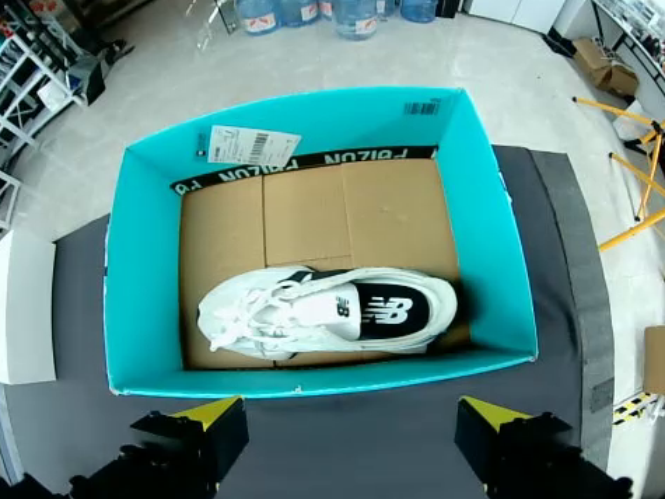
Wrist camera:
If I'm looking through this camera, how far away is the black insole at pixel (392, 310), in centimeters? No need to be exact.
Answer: 32 cm
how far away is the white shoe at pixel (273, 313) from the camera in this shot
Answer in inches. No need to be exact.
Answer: 11 in
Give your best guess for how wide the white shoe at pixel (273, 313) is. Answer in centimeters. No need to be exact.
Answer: 8 cm
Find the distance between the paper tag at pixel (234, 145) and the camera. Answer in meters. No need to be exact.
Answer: 0.31 m
